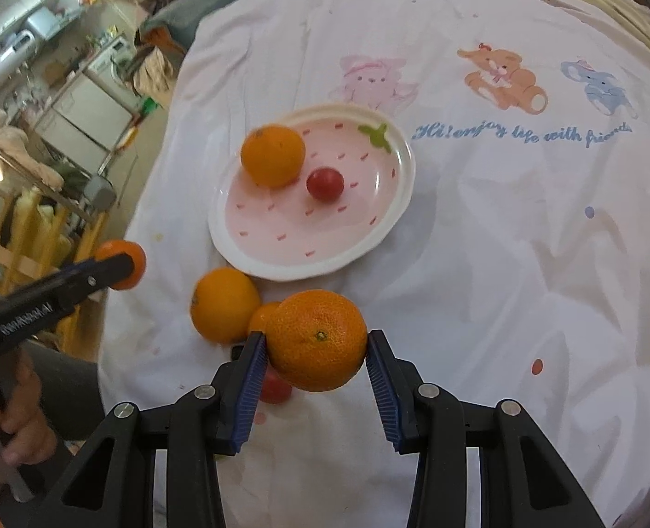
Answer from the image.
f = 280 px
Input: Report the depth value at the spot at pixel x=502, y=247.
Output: about 170mm
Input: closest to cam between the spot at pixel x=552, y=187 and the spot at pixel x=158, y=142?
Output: the spot at pixel x=552, y=187
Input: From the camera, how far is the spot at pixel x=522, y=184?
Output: about 185mm
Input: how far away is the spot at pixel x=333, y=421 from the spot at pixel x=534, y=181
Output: about 241mm
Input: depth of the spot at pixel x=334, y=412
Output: about 166mm
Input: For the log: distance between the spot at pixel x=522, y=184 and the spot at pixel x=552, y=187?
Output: about 32mm
